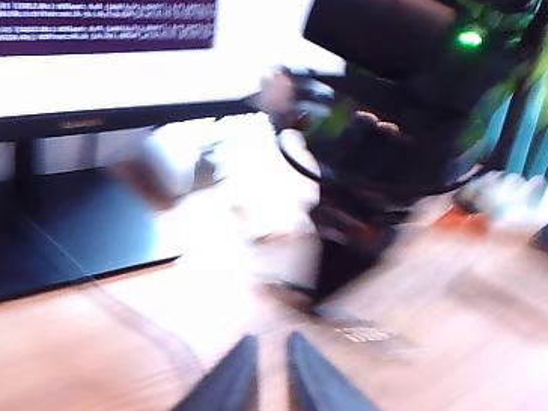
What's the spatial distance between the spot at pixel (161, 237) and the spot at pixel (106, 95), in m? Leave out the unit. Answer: 0.142
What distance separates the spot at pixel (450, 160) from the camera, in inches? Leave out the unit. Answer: 15.5
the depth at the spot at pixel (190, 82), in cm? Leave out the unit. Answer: 55.1
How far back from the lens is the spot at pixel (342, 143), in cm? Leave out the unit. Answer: 40.1
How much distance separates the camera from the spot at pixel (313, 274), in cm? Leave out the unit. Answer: 42.3
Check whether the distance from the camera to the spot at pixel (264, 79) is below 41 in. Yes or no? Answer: yes
